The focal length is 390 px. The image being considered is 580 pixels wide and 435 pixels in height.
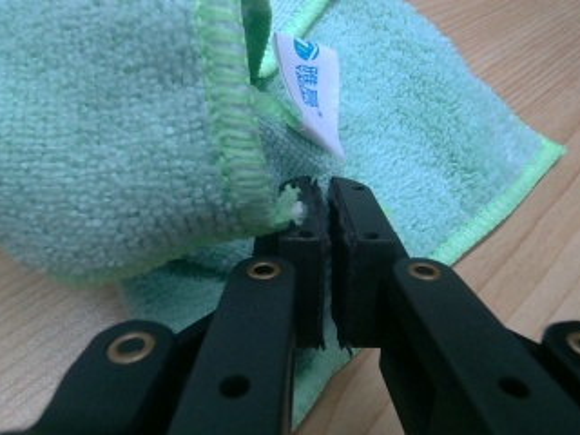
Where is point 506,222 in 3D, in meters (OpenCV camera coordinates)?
(0.071, 0.001, 0.127)

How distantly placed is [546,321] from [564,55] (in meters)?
0.119

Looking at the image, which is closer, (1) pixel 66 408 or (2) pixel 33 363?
(1) pixel 66 408

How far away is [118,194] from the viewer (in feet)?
0.215

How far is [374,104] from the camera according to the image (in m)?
0.136

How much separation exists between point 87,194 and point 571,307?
0.133 meters

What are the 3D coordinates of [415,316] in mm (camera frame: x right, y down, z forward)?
(20, 16, 62)

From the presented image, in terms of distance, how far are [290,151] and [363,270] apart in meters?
0.050

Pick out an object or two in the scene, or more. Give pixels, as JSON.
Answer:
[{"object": "small white tag", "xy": [307, 89]}]

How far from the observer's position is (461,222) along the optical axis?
126 mm

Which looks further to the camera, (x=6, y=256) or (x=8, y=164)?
(x=6, y=256)

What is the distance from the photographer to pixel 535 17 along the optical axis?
0.570 feet

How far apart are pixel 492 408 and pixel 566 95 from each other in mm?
157

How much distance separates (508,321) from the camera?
0.114m

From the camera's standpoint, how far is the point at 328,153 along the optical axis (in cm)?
11.7

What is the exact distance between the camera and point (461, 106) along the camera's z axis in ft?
0.474

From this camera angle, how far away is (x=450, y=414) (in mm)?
52
